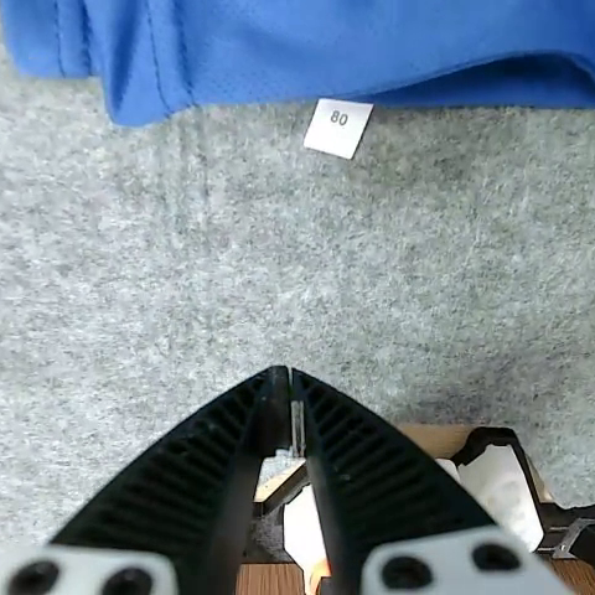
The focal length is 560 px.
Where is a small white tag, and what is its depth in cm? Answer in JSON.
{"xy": [339, 130], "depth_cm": 15.1}
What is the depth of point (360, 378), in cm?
20.1
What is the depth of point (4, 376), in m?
0.189
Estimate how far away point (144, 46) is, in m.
0.118
